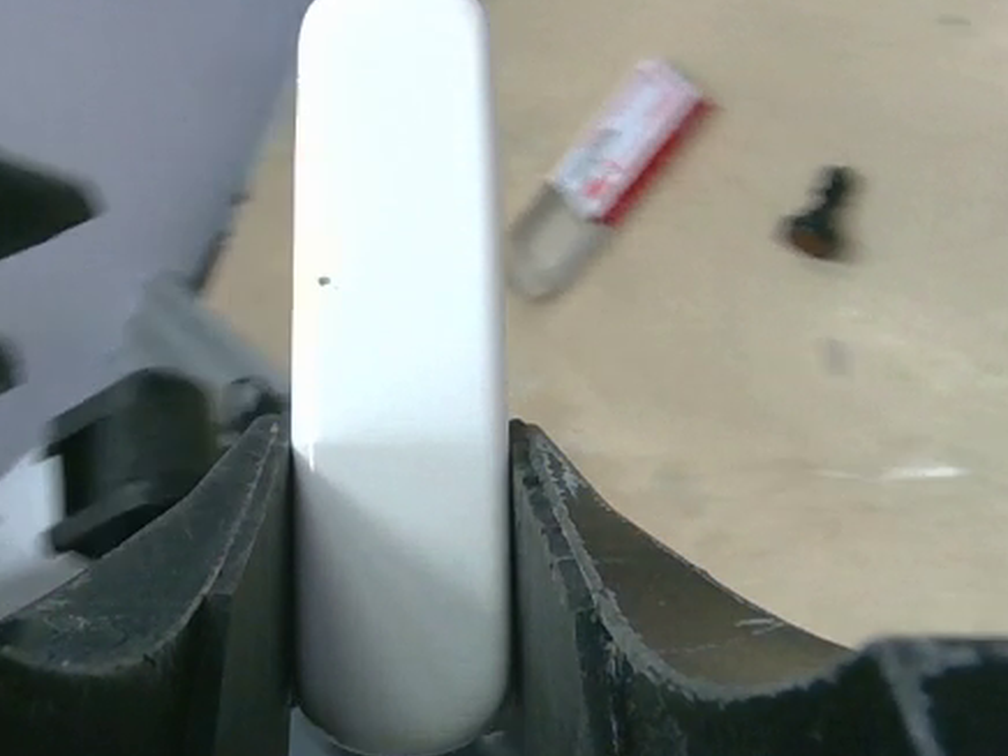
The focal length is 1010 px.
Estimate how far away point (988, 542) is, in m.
0.304
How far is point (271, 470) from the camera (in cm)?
11.9
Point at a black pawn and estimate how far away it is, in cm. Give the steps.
Pixel: (810, 230)
Edge pixels: (803, 253), (852, 189)
Span in the image = sqrt((852 - 803)**2 + (253 - 189)**2) = 81 px
Physical span ~ 3.1 cm
Depth = focal length * physical span / span in the image = 1010 * 3.1 / 81 = 38.7 cm
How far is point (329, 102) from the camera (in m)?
0.136
